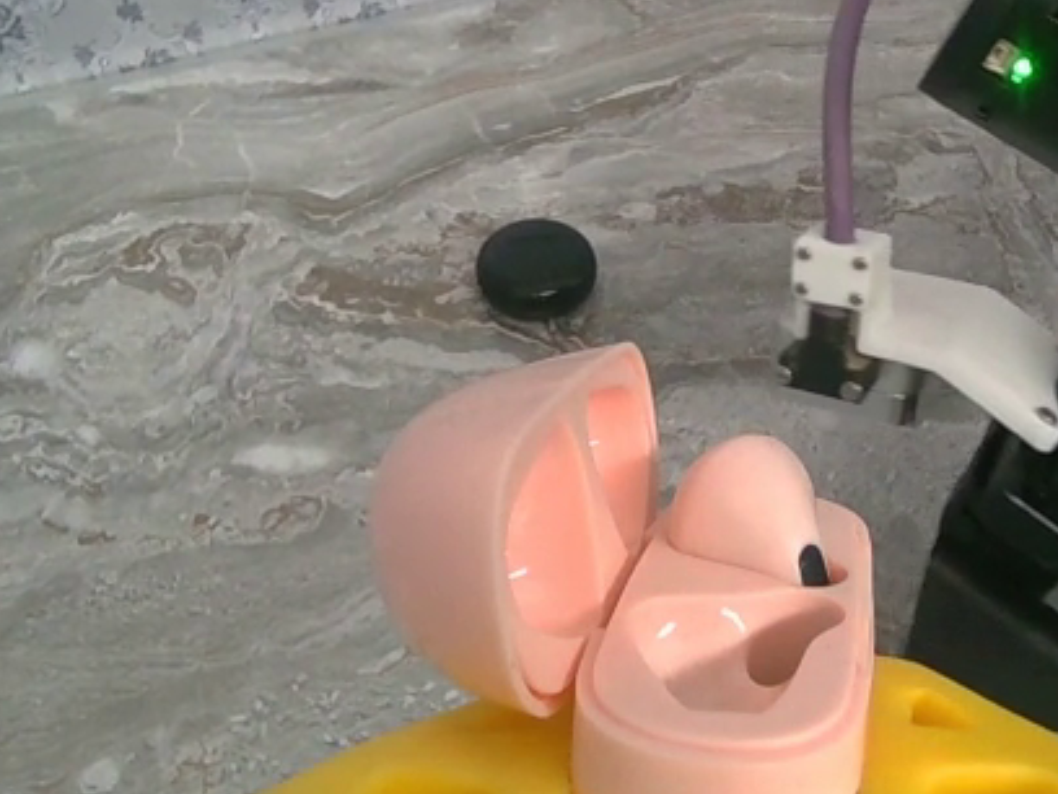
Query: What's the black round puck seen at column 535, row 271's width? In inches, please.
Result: 1.8 inches
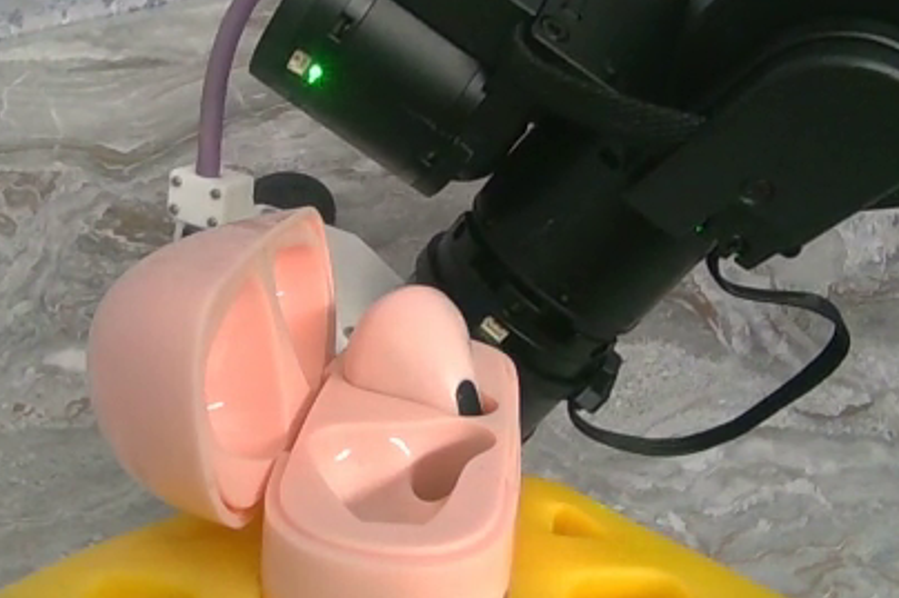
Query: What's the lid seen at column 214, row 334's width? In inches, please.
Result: 0.9 inches
